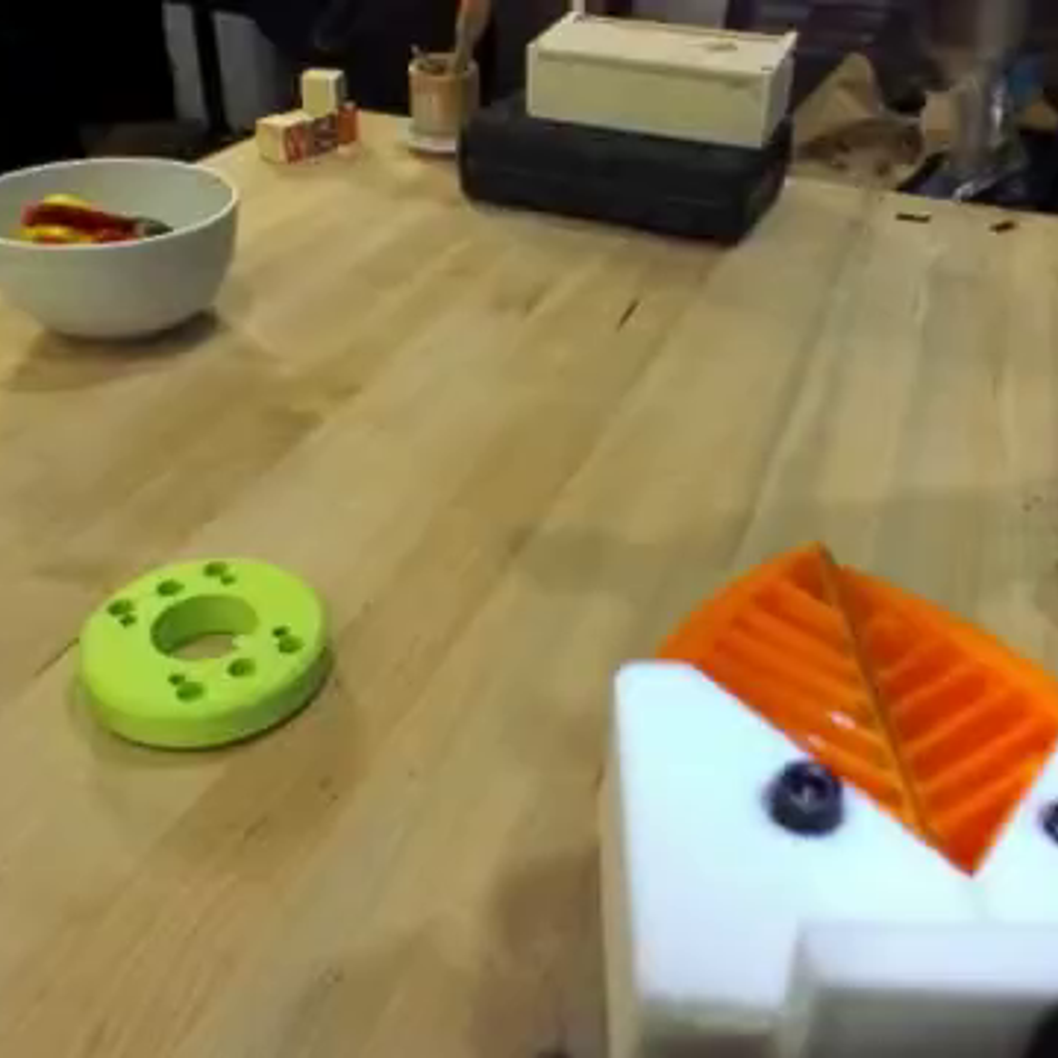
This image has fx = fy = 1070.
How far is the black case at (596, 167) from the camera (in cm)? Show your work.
Real size: about 24.6 cm
Opposite edges: (460, 156), (779, 184)
Apparent size = sqrt((779 - 460)^2 + (184 - 156)^2) = 320 px
Depth = focal length * real size / apparent size = 1070 * 24.6 / 320 = 82.3 cm
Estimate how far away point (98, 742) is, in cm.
37.5
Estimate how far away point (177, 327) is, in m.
0.643
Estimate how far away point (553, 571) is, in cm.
46.4
